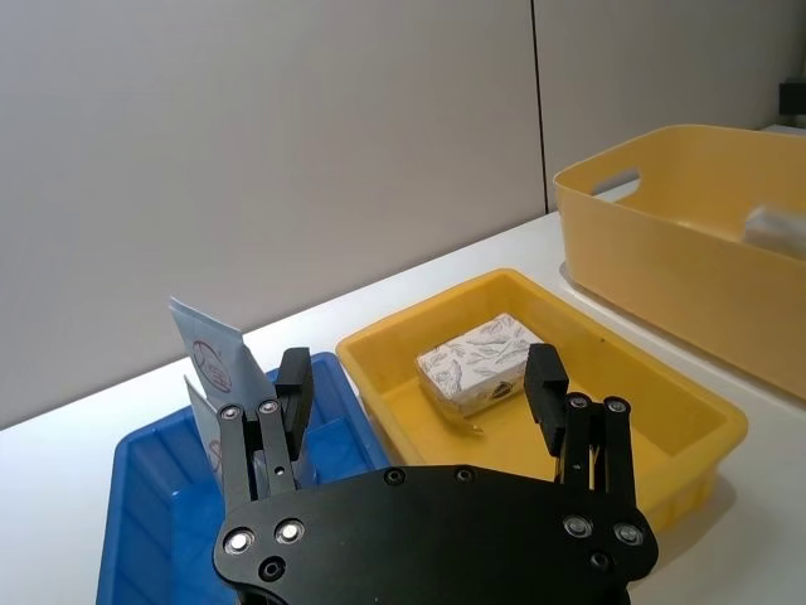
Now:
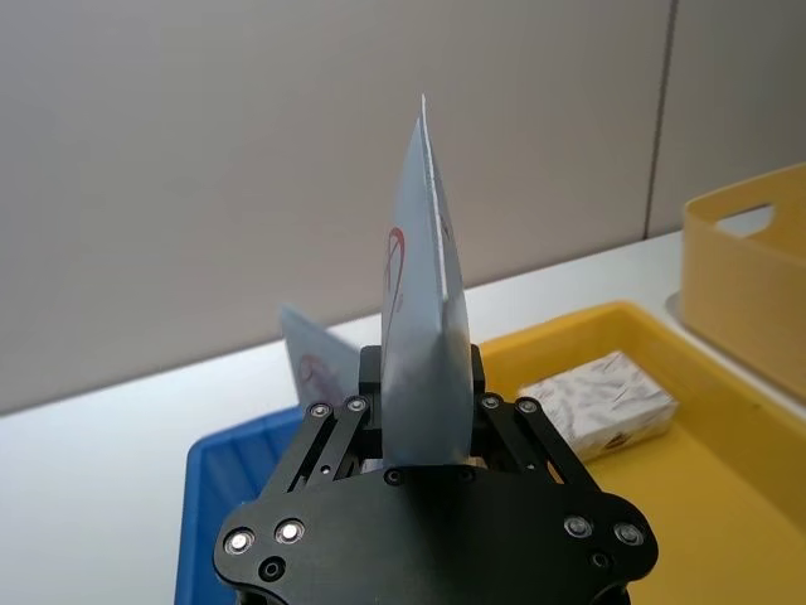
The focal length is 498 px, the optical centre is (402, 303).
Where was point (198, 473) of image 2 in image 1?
[124, 466]
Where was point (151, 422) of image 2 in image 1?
[90, 433]
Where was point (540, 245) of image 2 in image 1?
[449, 228]
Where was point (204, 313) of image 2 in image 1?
[132, 326]
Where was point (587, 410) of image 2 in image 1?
[474, 366]
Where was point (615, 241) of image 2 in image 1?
[520, 217]
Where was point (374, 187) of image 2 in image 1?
[279, 191]
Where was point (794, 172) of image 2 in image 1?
[652, 138]
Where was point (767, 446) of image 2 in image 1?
[617, 375]
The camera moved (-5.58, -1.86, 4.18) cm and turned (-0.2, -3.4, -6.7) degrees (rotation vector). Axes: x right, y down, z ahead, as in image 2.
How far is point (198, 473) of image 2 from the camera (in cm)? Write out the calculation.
In image 1: (124, 466)
Lens distortion: small
With the camera's turn undone = (124, 466) rotated by (0.2, 3.4, 6.7) degrees = (146, 428)
Shift in x = 146 - 198 = -52 px
Pixels from centre = 146 - 402 = -256 px
Depth = (focal length × move right - pixels from centre × move ahead) / shift = (498 × (-5.58) - (-256) × 4.18) / (-52) = (-2778.84 - (-1070.08)) / (-52) = -1708.76 / (-52) = 32.9 cm
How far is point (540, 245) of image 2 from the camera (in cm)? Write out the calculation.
In image 1: (449, 228)
Lens distortion: small
With the camera's turn undone = (449, 228) rotated by (0.2, 3.4, 6.7) degrees = (488, 233)
Shift in x = 488 - 540 = -52 px
Pixels from centre = 488 - 402 = 86 px
Depth = (focal length × move right - pixels from centre × move ahead) / shift = (498 × (-5.58) - 86 × 4.18) / (-52) = (-2778.84 - 359.48) / (-52) = -3138.32 / (-52) = 60.4 cm
